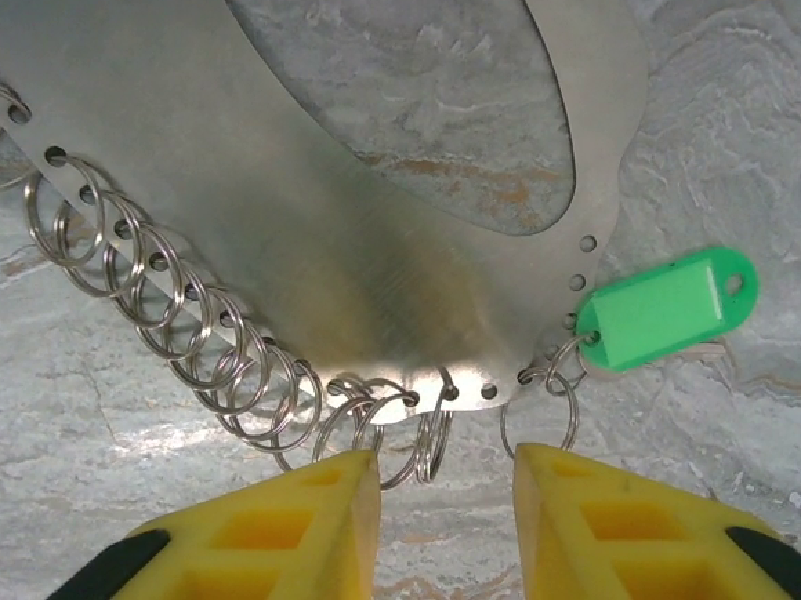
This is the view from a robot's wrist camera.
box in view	0
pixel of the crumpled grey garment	not in this picture
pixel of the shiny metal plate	(344, 255)
